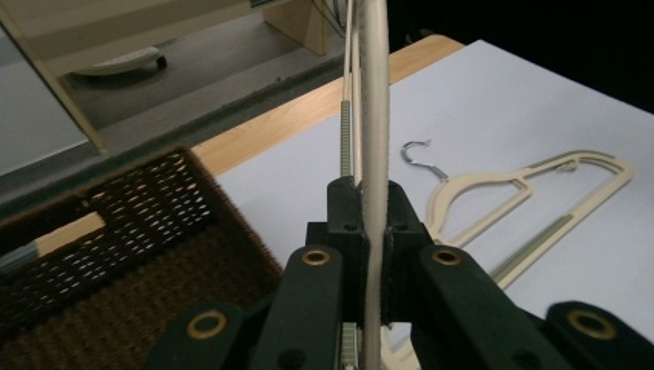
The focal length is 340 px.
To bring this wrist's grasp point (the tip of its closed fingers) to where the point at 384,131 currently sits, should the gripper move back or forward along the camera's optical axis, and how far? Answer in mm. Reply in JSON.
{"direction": "back", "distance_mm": 37}

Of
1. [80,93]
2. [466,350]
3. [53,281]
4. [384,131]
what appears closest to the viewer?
[466,350]

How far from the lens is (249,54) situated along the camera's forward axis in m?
1.813

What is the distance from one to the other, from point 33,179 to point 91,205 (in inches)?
52.11

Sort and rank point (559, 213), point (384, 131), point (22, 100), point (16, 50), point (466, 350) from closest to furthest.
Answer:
point (466, 350)
point (384, 131)
point (559, 213)
point (16, 50)
point (22, 100)

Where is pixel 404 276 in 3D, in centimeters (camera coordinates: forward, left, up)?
(8.2, -1.9, -2.3)

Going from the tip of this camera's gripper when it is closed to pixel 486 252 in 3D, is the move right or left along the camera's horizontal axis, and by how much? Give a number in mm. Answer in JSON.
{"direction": "right", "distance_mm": 165}

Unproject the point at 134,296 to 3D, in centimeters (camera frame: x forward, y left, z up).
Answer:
(33.2, 19.2, -11.1)

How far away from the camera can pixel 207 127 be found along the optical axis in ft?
4.704

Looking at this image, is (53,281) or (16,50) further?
(16,50)

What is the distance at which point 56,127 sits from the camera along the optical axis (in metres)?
1.198

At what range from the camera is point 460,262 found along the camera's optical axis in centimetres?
7.3

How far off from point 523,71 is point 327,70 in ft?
4.041

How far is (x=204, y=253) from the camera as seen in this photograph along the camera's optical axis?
362 mm

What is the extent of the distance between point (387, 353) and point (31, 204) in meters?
1.466

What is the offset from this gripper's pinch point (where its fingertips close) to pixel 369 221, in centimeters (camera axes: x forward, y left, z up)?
(-3.2, -0.1, -0.1)

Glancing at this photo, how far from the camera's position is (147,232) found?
0.342 m

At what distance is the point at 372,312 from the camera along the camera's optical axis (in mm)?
83

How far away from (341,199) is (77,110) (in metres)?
1.490

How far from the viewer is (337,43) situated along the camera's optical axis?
6.068 feet

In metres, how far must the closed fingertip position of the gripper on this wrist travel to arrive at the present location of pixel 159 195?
0.273

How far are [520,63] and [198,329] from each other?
713 millimetres

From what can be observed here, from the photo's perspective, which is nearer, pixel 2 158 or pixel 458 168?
pixel 458 168

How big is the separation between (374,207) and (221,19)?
153.4 cm

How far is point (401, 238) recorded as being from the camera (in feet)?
0.262

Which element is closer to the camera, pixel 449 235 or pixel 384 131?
pixel 384 131

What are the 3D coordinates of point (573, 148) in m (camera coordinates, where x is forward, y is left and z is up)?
(0.467, -0.346, 0.051)
